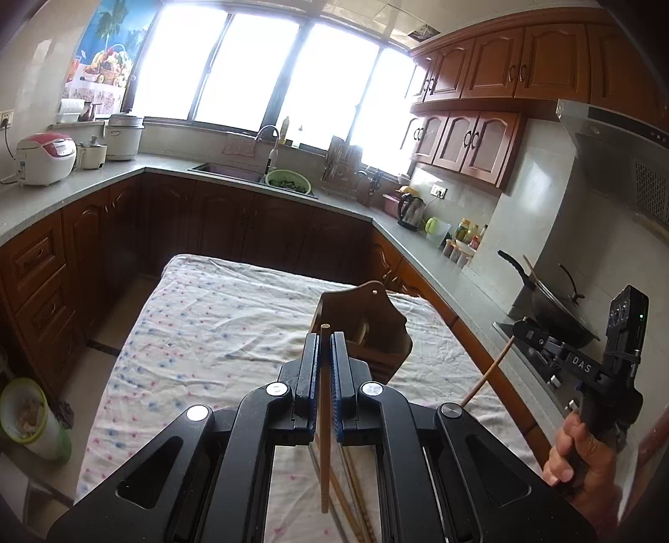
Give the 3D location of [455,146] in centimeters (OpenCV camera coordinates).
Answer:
(78.7, -75.2, 123.7)

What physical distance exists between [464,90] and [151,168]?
180.9 centimetres

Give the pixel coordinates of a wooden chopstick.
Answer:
(323,422)

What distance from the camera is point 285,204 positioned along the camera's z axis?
140.6cm

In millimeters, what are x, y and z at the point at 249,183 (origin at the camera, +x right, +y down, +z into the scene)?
(-398, -497, 1325)

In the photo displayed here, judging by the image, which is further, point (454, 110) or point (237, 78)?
point (237, 78)

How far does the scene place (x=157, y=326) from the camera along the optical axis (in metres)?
0.379

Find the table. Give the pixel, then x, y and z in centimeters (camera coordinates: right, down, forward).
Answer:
(218, 318), at (-19.7, 8.3, 45.9)

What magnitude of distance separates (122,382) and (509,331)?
1.001 m

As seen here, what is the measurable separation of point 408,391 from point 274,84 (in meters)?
2.184

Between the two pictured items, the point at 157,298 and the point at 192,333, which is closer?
the point at 192,333

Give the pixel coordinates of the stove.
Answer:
[541, 363]

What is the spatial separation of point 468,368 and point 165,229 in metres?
1.623

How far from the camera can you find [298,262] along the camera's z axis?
5.223 ft

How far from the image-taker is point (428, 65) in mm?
1317

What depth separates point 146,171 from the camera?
1143mm

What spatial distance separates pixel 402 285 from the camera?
1.129 m

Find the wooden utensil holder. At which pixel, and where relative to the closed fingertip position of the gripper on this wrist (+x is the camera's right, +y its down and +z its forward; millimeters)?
(368, 318), offset (73, 33, 262)

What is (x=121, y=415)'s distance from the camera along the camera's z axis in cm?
21.9

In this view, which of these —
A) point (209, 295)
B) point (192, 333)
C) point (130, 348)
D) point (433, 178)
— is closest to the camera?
point (130, 348)

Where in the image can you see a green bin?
(25, 418)

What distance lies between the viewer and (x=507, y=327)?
2.315 ft
